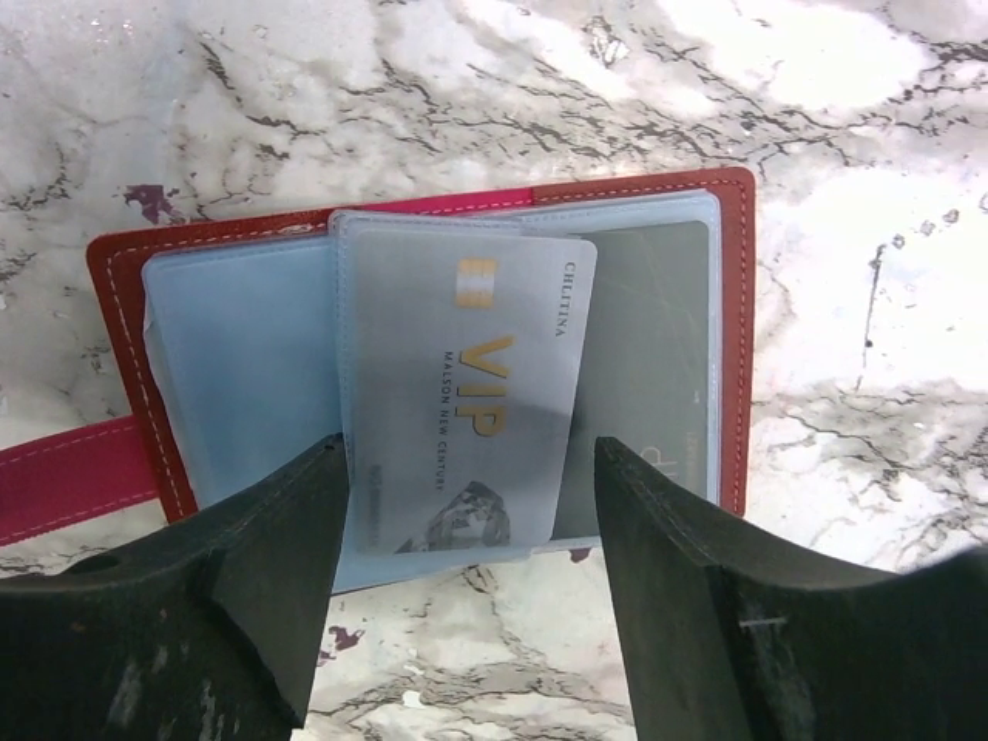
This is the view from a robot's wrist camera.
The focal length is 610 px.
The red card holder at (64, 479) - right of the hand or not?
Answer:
No.
